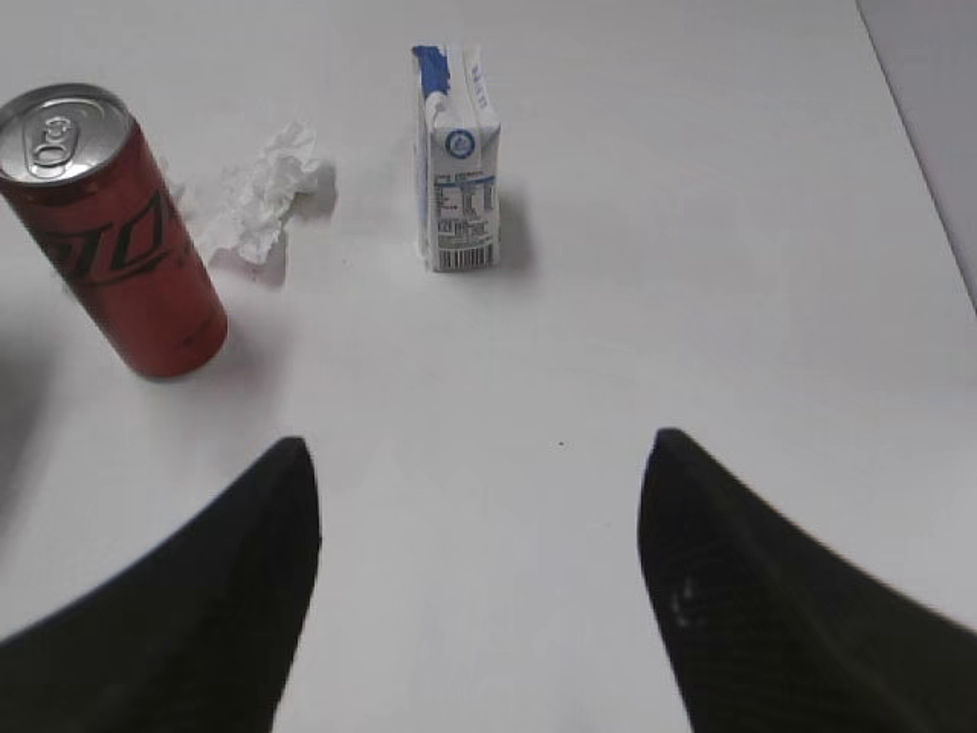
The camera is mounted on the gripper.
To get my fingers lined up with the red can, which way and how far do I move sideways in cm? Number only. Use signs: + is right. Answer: -14.0
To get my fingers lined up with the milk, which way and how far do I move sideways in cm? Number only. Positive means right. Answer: -0.8
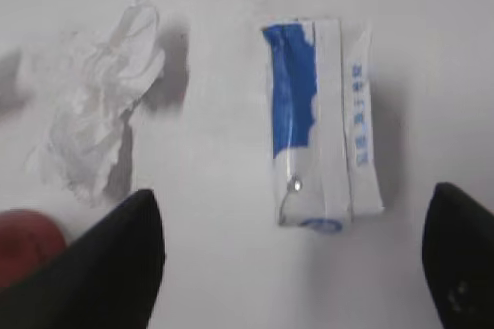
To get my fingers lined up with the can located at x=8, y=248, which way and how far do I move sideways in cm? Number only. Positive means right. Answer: -12.1
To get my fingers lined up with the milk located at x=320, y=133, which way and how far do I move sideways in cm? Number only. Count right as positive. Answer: 0.8
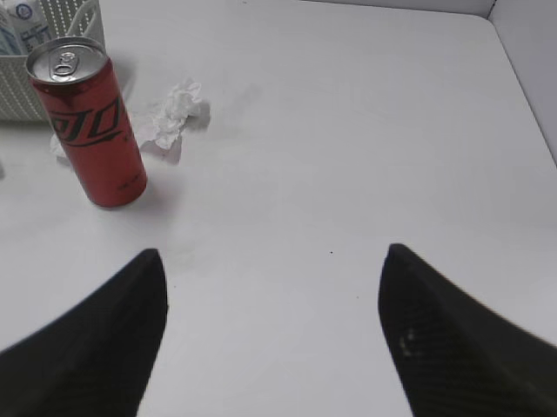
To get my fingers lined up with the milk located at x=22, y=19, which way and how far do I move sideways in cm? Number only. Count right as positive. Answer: -22.9
